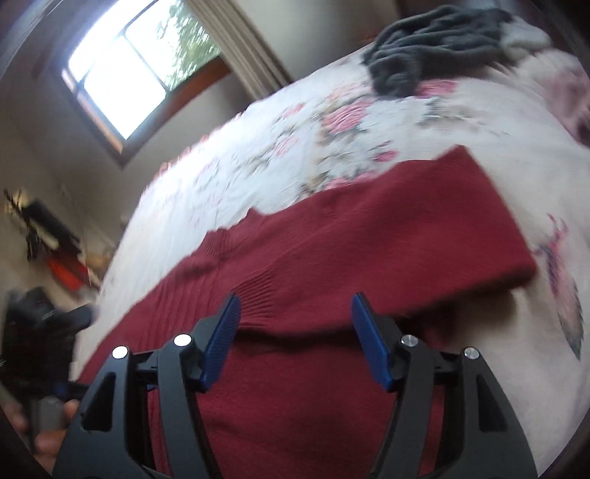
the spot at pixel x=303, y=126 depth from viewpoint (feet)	2
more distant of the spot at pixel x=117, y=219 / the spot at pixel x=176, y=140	spot at pixel x=117, y=219
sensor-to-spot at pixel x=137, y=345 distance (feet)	1
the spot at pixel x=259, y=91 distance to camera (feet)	4
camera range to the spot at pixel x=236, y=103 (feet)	5
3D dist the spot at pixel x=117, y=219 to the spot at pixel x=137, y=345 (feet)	8
